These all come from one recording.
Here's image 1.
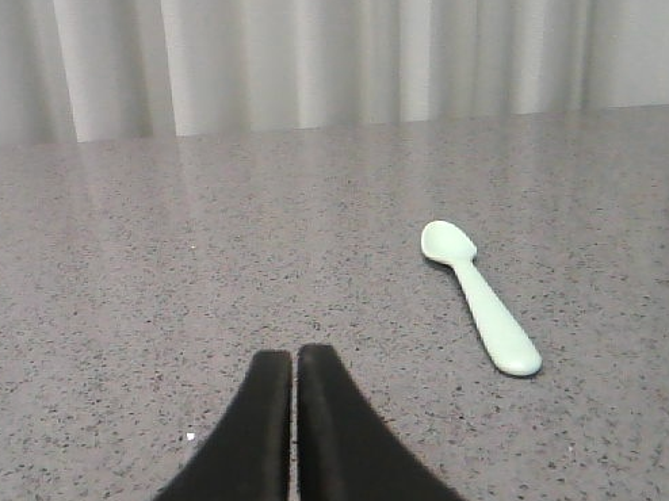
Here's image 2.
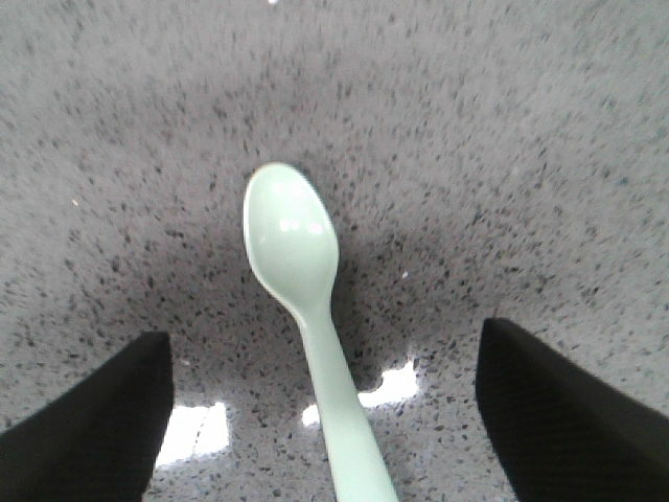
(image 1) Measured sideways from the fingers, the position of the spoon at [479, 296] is 10.8 centimetres right.
